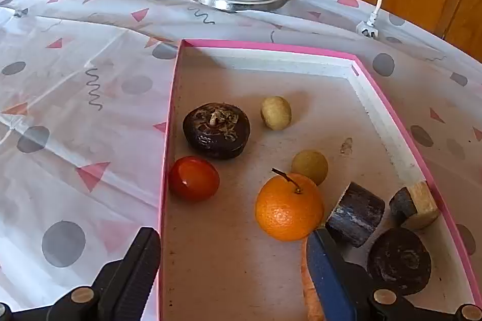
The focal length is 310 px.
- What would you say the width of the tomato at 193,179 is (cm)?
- Approximately 3 centimeters.
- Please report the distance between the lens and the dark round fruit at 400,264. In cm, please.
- Approximately 16 centimeters.
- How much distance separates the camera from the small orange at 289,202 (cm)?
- Approximately 17 centimeters.
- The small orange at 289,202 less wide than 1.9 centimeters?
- Nope.
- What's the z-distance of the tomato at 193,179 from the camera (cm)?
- Approximately 18 centimeters.
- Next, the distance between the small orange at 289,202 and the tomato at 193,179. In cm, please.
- Approximately 6 centimeters.
